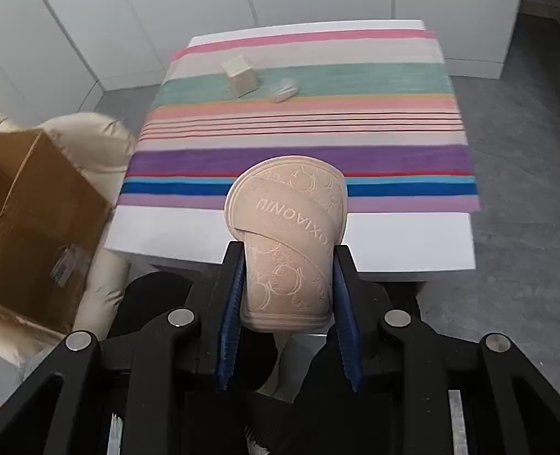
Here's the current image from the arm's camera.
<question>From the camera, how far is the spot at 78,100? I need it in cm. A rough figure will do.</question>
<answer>Estimated at 131 centimetres.</answer>
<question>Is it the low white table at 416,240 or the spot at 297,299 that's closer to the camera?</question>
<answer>Going with the spot at 297,299.</answer>
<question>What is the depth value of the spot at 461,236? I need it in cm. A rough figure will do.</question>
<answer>Around 40 centimetres.</answer>
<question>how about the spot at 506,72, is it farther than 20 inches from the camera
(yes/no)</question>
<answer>Yes</answer>
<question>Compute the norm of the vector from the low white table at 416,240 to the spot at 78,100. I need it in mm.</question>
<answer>Roughly 1546 millimetres.</answer>
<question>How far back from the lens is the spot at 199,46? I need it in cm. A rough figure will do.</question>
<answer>I'd estimate 68 centimetres.</answer>
